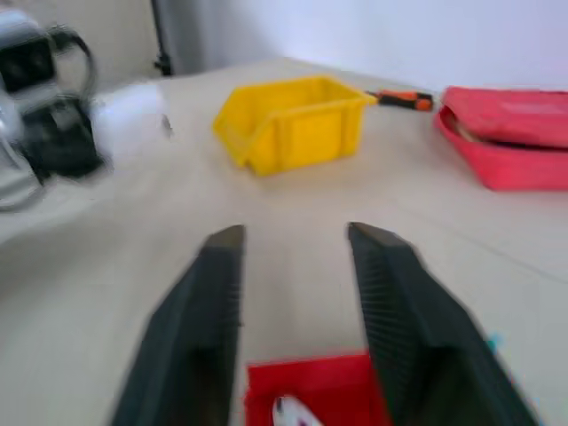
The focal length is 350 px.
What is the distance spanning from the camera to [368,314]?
0.083 metres

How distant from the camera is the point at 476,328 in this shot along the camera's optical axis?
0.062 metres

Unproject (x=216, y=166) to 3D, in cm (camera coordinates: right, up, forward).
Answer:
(-8.2, 6.2, 45.8)

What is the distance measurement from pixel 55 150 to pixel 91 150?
0.078 ft

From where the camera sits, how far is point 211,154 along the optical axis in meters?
0.483

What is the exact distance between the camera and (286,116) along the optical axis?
393mm

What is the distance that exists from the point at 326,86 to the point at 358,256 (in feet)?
1.614

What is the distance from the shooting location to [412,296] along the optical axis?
64 mm

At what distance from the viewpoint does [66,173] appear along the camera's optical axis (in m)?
0.261

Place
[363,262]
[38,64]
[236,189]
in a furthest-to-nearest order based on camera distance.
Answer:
[236,189] > [38,64] > [363,262]

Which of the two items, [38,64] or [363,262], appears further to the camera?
[38,64]

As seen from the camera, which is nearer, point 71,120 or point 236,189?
point 71,120

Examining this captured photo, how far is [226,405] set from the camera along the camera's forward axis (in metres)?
0.077

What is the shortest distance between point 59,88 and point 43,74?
0.045ft

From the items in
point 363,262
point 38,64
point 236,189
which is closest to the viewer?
point 363,262

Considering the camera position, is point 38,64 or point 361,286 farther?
point 38,64

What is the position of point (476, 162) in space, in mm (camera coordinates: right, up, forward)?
(248, 64, 437)

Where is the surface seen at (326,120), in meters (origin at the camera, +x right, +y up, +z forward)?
(0.057, 0.114, 0.425)

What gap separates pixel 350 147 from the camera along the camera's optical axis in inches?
18.59

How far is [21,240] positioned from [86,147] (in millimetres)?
149

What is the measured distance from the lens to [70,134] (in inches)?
10.00

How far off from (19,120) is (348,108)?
33.1 centimetres

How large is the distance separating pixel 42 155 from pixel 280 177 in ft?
0.841
